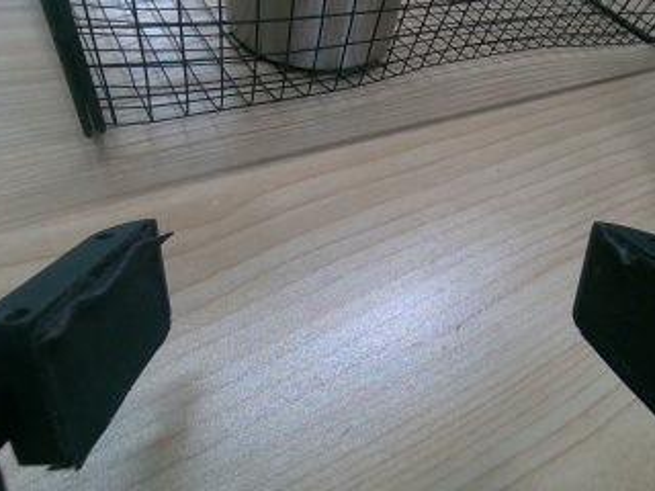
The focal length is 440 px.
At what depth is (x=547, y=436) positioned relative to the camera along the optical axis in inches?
4.88

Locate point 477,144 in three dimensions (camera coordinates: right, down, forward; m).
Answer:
(0.069, -0.047, 0.201)

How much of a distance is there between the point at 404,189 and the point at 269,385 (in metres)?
0.094

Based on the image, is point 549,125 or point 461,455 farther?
point 549,125

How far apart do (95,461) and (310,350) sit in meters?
0.059

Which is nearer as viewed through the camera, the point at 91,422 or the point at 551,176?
the point at 91,422

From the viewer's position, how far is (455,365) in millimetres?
133

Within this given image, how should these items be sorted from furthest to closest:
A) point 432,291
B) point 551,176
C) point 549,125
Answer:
point 549,125, point 551,176, point 432,291

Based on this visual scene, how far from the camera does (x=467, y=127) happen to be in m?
0.207

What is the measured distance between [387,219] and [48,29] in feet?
0.584

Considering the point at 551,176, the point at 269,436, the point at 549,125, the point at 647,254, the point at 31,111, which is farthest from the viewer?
the point at 549,125

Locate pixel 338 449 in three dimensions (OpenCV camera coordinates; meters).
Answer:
(0.003, 0.053, 0.114)

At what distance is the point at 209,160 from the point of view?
169mm

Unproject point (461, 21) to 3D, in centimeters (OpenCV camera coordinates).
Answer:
(8.1, -13.6, 26.3)

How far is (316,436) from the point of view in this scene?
11.5 cm

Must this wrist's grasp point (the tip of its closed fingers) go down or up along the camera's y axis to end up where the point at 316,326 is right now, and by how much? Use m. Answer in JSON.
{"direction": "down", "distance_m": 0.018}

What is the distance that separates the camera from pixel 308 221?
15.8 centimetres

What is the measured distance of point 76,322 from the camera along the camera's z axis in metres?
0.065

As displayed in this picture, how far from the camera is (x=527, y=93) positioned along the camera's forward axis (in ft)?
0.773

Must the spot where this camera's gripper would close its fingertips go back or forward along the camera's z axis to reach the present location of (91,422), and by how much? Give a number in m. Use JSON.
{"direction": "back", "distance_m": 0.043}

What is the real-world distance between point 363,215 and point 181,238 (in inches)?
2.53

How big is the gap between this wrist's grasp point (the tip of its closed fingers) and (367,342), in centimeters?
3.2

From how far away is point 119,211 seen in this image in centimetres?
14.9

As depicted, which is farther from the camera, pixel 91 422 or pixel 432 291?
pixel 432 291

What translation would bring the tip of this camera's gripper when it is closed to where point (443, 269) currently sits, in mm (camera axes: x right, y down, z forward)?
(26, 2, 43)

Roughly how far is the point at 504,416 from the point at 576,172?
0.129 metres

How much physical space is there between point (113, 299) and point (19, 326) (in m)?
0.017
